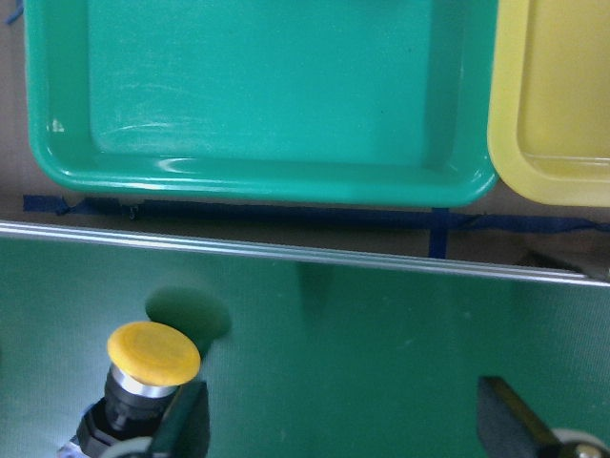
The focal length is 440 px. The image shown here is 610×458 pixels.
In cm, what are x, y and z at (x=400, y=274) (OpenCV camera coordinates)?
(4.0, 1.9, 19.1)

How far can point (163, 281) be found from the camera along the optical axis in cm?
19.7

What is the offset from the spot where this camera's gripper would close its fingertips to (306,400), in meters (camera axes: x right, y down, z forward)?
(-0.012, 0.020, 0.042)

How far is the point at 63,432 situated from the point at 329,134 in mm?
203

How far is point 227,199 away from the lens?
26.1cm

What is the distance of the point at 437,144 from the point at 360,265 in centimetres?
9.9

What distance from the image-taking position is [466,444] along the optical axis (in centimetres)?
20.0

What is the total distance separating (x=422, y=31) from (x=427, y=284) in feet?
0.464

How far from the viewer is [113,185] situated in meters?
0.238

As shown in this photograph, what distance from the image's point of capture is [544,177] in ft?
0.728

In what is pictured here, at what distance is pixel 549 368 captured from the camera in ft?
0.633

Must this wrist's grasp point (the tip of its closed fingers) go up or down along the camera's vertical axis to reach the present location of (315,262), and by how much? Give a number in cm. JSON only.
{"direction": "up", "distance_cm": 4.3}

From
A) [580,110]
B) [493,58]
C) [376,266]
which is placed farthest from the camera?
[580,110]

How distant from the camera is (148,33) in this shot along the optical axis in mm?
249

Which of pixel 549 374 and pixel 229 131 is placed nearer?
pixel 549 374

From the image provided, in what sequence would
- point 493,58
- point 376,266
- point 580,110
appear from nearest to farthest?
point 376,266 → point 493,58 → point 580,110

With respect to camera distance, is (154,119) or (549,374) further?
(154,119)

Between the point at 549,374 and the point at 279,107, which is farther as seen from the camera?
the point at 279,107

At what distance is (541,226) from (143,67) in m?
0.245

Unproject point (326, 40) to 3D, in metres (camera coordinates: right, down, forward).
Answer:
(0.011, -0.104, 0.244)

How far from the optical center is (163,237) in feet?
0.652

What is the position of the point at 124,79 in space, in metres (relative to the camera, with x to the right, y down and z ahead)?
(-0.104, -0.085, 0.253)

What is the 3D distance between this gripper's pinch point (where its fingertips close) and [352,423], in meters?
0.053

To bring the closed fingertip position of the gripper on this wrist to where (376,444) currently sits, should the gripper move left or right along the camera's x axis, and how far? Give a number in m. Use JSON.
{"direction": "right", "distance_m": 0.020}

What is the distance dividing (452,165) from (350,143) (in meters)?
0.058

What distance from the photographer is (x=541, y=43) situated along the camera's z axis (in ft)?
0.780

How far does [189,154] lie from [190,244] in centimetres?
8.2
